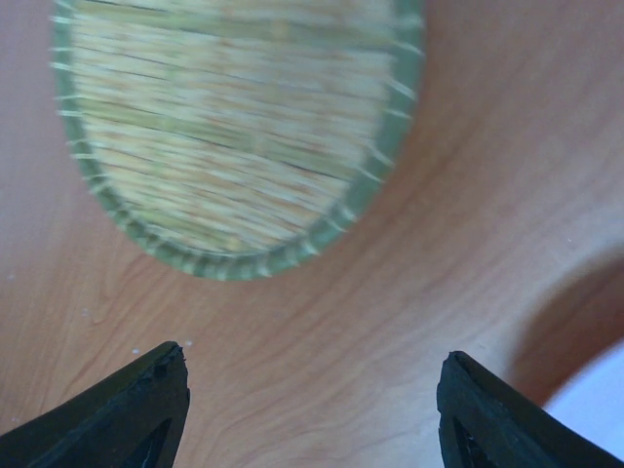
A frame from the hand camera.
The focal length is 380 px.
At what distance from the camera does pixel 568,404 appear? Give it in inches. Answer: about 4.7 inches
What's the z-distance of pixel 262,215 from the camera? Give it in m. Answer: about 0.164 meters
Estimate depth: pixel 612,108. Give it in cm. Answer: about 12.0 centimeters
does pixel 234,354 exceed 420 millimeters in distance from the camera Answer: no
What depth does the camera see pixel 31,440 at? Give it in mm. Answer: about 56 millimeters
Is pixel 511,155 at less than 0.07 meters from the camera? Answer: no
